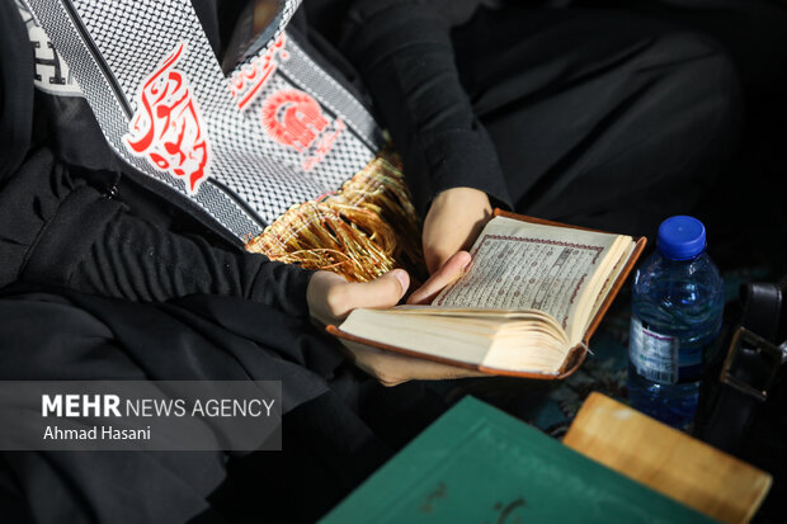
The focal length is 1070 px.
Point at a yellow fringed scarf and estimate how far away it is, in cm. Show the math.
Pixel: (352, 227)
Endpoints: (248, 250), (416, 213)
Apparent size = sqrt((416 - 248)^2 + (250 - 213)^2) = 172 px
Physical size ≈ 14.1 cm
Depth = focal length * physical size / apparent size = 1070 * 14.1 / 172 = 87.7 cm
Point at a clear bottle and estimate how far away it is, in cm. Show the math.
Pixel: (674, 322)
Endpoints: (661, 419), (684, 216)
Apparent size = sqrt((684 - 661)^2 + (419 - 216)^2) = 204 px
Physical size ≈ 15.6 cm
Depth = focal length * physical size / apparent size = 1070 * 15.6 / 204 = 81.8 cm
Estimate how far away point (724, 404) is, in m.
0.69
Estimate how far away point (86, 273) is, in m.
0.77
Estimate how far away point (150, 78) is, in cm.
80.0
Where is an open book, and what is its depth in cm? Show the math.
Pixel: (510, 302)
Endpoints: (333, 333), (637, 256)
Apparent size = sqrt((637 - 333)^2 + (333 - 256)^2) = 314 px
Physical size ≈ 20.9 cm
Depth = focal length * physical size / apparent size = 1070 * 20.9 / 314 = 71.2 cm
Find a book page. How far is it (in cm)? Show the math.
Pixel: (528, 268)
Endpoints: (434, 300), (608, 251)
Apparent size = sqrt((608 - 434)^2 + (300 - 251)^2) = 181 px
Physical size ≈ 12.7 cm
Depth = focal length * physical size / apparent size = 1070 * 12.7 / 181 = 75.1 cm
